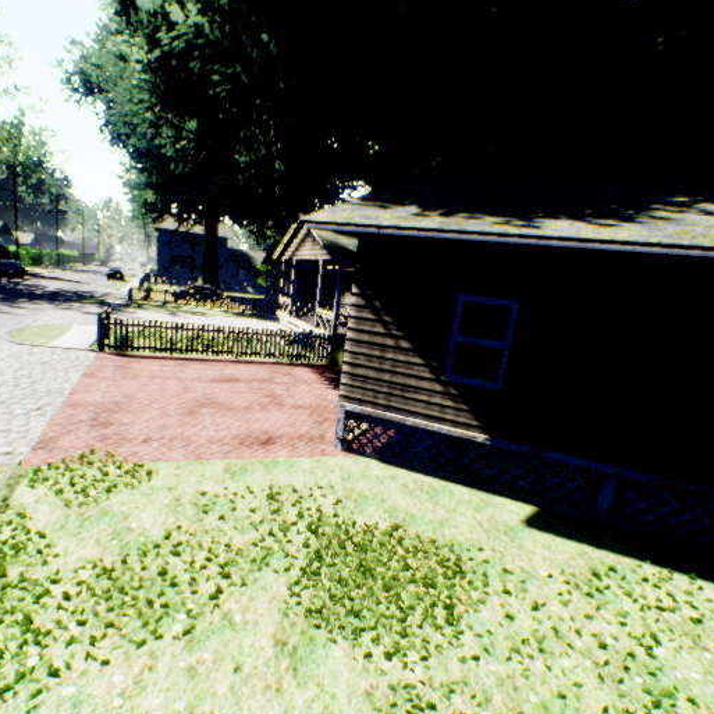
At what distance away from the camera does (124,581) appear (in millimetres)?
4603

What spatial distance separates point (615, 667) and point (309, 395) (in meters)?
10.1

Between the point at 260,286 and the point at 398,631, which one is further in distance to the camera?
the point at 260,286

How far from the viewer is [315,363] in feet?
62.0

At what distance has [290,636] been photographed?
430 centimetres

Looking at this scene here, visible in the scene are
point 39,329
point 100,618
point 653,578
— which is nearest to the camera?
point 100,618

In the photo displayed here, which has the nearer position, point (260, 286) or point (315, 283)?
point (315, 283)

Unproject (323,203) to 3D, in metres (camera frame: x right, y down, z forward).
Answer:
(-3.92, -17.04, 51.06)

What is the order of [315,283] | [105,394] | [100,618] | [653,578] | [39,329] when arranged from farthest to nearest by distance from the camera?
[315,283] → [39,329] → [105,394] → [653,578] → [100,618]

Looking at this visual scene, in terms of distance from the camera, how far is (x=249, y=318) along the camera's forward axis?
112 feet

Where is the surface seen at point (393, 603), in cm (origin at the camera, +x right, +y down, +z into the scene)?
(41, 283, 496)

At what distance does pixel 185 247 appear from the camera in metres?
66.7

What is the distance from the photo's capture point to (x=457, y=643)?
176 inches

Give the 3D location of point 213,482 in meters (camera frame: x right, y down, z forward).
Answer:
(-2.43, 2.12, 7.24)

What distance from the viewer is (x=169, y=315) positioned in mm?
29299

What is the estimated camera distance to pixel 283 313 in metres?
28.6

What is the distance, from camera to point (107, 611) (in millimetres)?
4199

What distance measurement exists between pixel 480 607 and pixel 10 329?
20.5 m

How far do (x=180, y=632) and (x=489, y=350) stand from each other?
15650mm

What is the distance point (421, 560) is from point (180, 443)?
5291mm

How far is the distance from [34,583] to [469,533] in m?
5.73

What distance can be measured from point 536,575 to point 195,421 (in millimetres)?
7517
